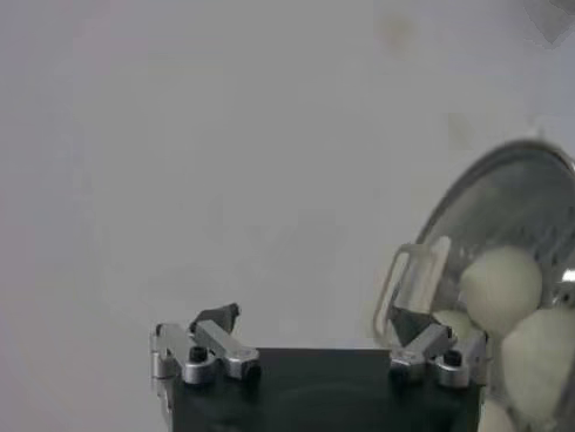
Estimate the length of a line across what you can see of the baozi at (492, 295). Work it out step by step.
Physical span: about 8.0 cm
Edges: (469, 315), (533, 261)
Apparent span = sqrt((533 - 469)^2 + (315 - 261)^2) = 84 px
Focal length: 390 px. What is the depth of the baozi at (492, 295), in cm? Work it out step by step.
Distance = focal length * physical span / apparent span = 390 * 8.0 / 84 = 37.1 cm
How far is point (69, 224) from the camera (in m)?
0.606
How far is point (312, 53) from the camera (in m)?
0.702
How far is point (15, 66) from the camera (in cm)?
64.4
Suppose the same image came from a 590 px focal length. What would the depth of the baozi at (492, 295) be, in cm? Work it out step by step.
Distance = focal length * physical span / apparent span = 590 * 8.0 / 84 = 56.2 cm
